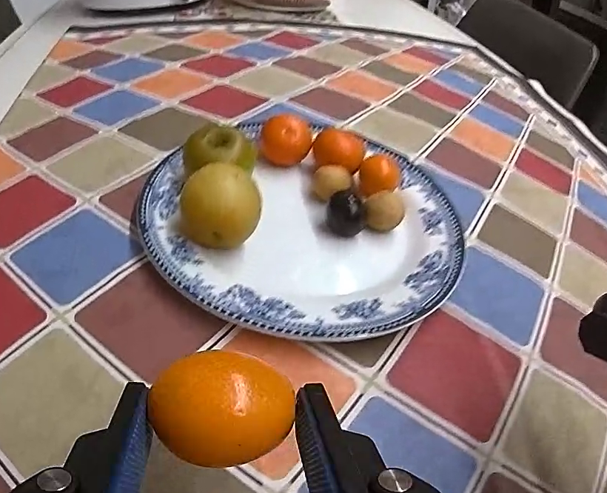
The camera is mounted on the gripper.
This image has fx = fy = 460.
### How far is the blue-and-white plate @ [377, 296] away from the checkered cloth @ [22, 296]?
~21 cm.

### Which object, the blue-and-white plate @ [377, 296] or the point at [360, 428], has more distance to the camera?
The blue-and-white plate @ [377, 296].

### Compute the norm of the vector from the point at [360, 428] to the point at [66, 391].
~14 cm.

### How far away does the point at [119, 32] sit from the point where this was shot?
~60 cm.

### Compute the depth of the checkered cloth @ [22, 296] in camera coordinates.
~23 cm.

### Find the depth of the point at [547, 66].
~71 cm.

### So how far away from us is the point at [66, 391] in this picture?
~19 cm.

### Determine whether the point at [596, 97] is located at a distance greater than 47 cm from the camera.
Yep.

